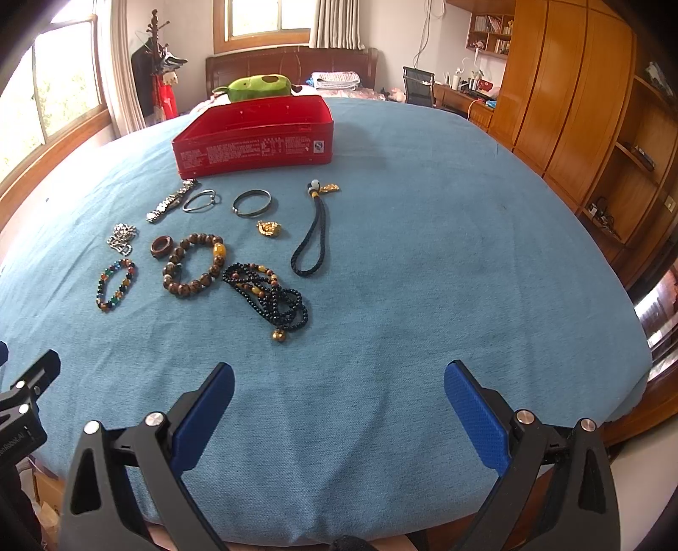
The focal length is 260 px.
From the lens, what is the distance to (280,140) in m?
0.321

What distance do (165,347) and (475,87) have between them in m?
3.528

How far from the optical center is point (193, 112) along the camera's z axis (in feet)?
5.574

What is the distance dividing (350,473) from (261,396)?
0.264ft

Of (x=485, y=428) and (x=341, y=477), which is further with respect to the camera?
(x=341, y=477)

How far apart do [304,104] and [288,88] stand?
21.4cm

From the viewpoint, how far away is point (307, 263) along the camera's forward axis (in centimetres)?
23.9

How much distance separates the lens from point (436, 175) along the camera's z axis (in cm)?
37.1

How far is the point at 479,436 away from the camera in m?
0.071

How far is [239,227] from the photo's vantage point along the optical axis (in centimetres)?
26.6

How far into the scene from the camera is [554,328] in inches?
8.38

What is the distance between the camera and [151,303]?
0.657 feet

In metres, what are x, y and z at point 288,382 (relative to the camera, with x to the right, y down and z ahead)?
(-0.035, 0.066, 0.174)

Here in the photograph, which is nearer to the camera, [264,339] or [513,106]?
[264,339]

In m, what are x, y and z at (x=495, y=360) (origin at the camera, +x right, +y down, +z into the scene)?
(0.137, 0.062, 0.190)

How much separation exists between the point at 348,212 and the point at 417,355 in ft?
0.583

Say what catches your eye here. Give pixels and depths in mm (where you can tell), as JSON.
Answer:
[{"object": "multicolour bead bracelet", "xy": [117, 285]}, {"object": "brown bead bracelet", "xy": [195, 265]}, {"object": "dark bead necklace", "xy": [269, 295]}, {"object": "open red tin box", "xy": [254, 136], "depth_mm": 308}, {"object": "black cord", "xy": [312, 235]}, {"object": "gold charm", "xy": [269, 229], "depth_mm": 260}]
